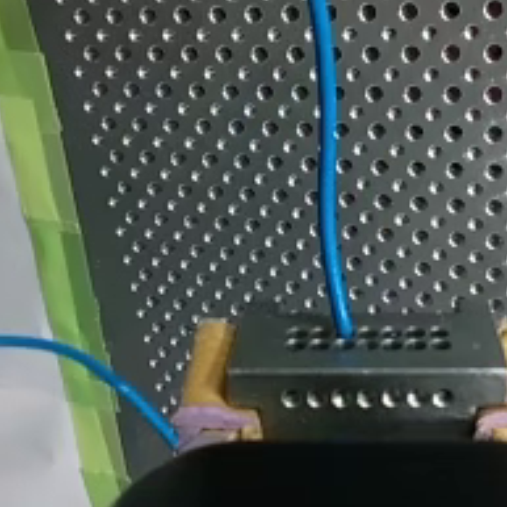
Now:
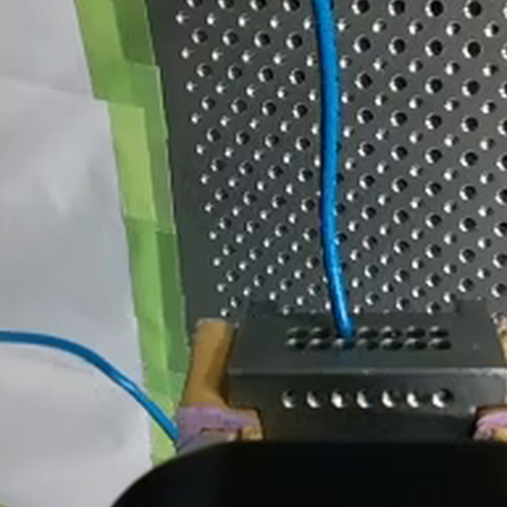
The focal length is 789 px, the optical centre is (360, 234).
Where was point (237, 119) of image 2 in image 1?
[131, 104]
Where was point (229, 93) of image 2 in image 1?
[120, 76]
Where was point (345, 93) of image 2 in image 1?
[241, 68]
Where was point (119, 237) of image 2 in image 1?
[23, 241]
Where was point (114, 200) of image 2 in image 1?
[13, 202]
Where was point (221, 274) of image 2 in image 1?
[133, 273]
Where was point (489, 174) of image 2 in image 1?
[399, 146]
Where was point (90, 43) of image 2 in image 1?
out of view
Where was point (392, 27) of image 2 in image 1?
out of view
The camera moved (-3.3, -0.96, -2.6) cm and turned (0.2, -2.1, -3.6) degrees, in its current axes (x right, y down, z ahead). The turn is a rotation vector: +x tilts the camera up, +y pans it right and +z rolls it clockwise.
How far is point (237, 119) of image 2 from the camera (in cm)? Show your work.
Same point in image 1: (131, 104)
Lens distortion: small
Without the rotation = (131, 104) rotated by (-0.2, 2.1, 3.6) degrees = (171, 95)
Parallax in x = 171 - 237 = -66 px
Pixels from centre = 171 - 360 = -189 px
Depth = (focal length × move right - pixels from centre × move ahead) / parallax = (789 × (-3.3) - (-189) × (-2.6)) / (-66) = (-2603.7 - 491.4) / (-66) = -3095.1 / (-66) = 46.9 cm
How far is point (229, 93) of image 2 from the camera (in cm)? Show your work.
Same point in image 1: (120, 76)
Lens distortion: small
Without the rotation = (120, 76) rotated by (-0.2, 2.1, 3.6) degrees = (162, 67)
Parallax in x = 162 - 229 = -67 px
Pixels from centre = 162 - 360 = -198 px
Depth = (focal length × move right - pixels from centre × move ahead) / parallax = (789 × (-3.3) - (-198) × (-2.6)) / (-67) = (-2603.7 - 514.8) / (-67) = -3118.5 / (-67) = 46.5 cm
